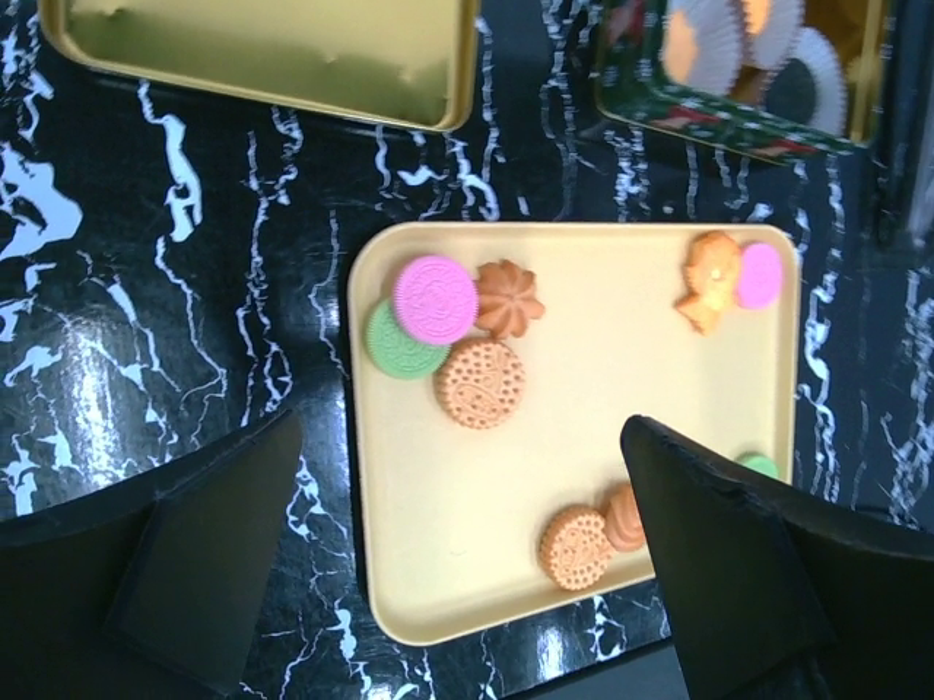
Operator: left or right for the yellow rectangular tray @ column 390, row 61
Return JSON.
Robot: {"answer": "left"}
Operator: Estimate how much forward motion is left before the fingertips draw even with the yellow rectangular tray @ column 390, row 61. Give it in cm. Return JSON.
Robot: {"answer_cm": 20}
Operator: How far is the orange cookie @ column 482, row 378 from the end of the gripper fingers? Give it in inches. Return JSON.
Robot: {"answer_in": 6}
